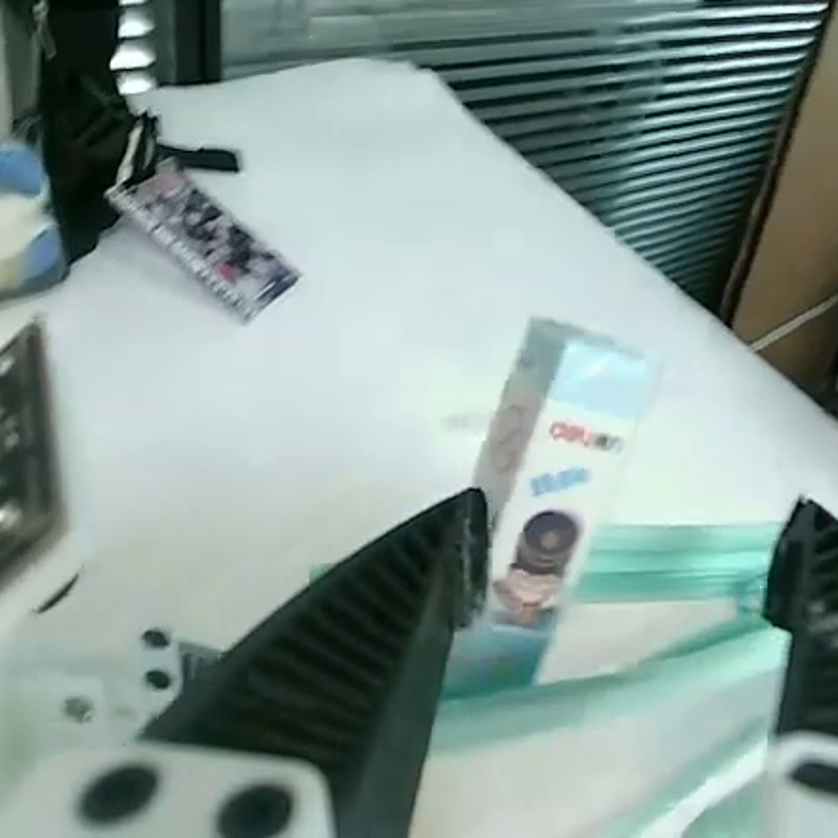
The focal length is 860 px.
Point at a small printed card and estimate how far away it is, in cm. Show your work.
Pixel: (245, 273)
Endpoints: (140, 182), (276, 299)
Size in pixels = √((276 - 140)² + (299 - 182)²) = 179 px
Actual size ≈ 9.6 cm
Depth = focal length · actual size / size in pixels = 860 · 9.6 / 179 = 46.1 cm
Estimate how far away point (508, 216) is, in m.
0.586
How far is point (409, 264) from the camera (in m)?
0.528
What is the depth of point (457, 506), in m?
0.131
